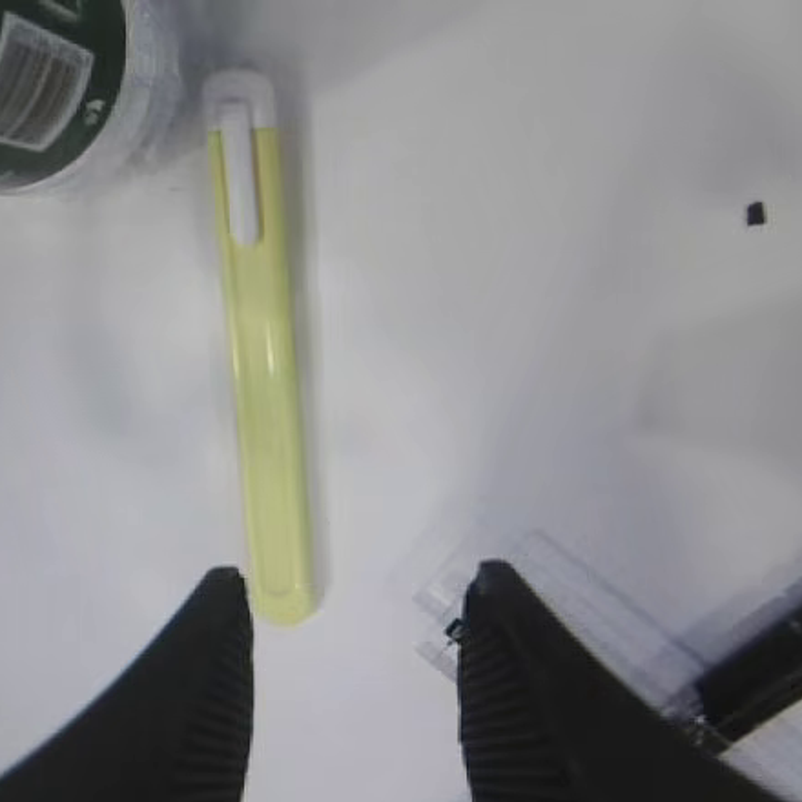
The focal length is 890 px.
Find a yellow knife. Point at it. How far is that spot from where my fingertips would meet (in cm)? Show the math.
Where the fingertips would meet: at (348, 590), depth ≈ 12.1 cm
Yellow knife: at (237, 95), depth ≈ 19.9 cm
Ahead = object depth − fingertip depth = 19.9 − 12.1 = 7.8 cm
Right of the fingertips ≈ -2.5 cm
Down from the fingertips ≈ -9.4 cm
Straight-line distance = √(ahead² + right² + down²) = √(7.8² + (-2.5)² + (-9.4)²) = 12.5 cm
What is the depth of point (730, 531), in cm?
20.1
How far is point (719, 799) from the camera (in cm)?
6.7
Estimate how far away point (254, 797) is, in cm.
23.3
